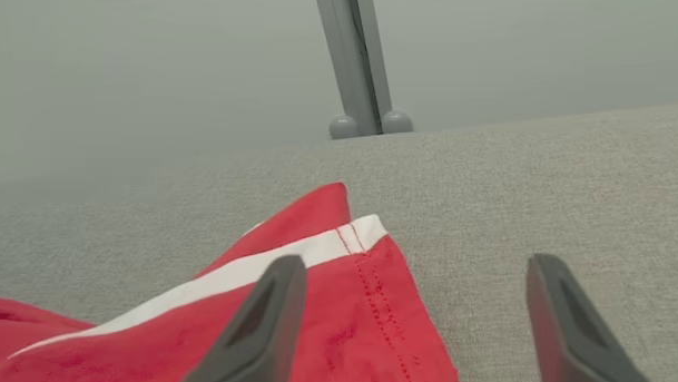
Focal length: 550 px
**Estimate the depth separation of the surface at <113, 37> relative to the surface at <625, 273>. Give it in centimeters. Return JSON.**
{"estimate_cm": 51.2}

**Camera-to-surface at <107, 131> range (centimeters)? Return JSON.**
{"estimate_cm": 81.4}

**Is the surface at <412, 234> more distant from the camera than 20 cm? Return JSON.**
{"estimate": true}

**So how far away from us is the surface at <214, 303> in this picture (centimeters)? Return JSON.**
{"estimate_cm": 18.7}

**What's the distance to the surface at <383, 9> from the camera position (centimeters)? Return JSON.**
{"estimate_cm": 65.7}

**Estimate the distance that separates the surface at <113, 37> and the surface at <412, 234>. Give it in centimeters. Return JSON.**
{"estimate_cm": 59.6}

